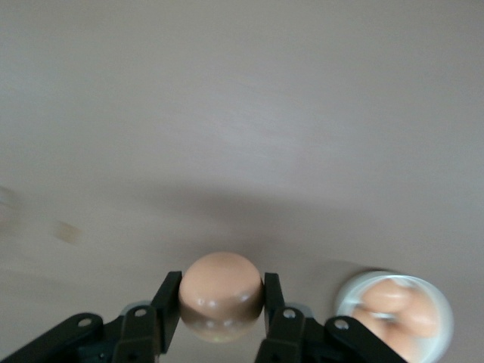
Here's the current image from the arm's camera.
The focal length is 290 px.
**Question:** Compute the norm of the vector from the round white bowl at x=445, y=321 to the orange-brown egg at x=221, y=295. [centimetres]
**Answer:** 34.7

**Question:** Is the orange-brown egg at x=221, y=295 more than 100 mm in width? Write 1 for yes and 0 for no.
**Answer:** 0

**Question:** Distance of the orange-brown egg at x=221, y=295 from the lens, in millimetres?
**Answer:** 126

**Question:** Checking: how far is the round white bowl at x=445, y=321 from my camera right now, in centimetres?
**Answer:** 34.2

